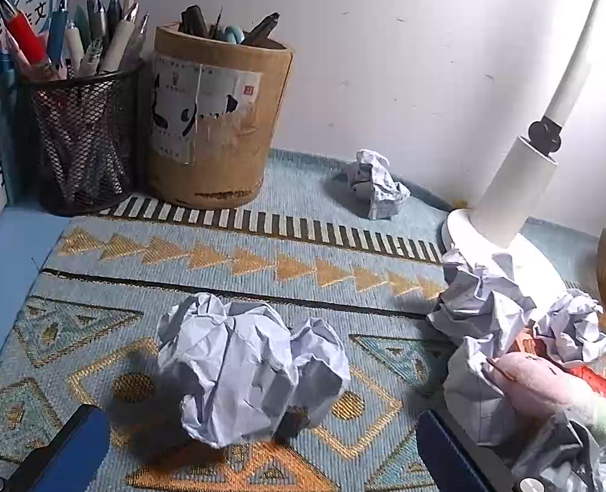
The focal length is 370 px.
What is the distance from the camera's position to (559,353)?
0.644 ft

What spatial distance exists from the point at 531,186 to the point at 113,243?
1.103 feet

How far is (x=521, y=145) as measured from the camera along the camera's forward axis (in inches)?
10.98

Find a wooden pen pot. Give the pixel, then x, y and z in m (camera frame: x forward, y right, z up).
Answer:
(214, 118), at (0.217, -0.053, 0.081)

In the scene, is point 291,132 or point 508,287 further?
point 291,132

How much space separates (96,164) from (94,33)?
98 mm

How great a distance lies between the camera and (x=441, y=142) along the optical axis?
345 mm

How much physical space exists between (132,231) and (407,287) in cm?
19.1

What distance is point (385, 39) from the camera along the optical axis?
280 millimetres

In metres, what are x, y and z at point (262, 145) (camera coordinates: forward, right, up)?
(0.252, -0.027, 0.071)

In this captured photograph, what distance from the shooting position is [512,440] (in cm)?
14.9

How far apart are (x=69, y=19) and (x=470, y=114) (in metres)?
0.357

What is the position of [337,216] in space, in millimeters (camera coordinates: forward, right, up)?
(300, 28, 25)

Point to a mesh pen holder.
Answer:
(80, 136)

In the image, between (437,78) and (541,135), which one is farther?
(437,78)

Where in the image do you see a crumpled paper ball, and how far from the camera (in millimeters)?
(247, 370), 103 millimeters

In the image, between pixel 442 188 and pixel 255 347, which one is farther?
pixel 442 188

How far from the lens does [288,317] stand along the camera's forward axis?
20.1 centimetres

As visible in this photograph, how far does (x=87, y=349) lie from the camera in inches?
5.81

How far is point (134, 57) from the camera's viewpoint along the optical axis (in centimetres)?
20.7
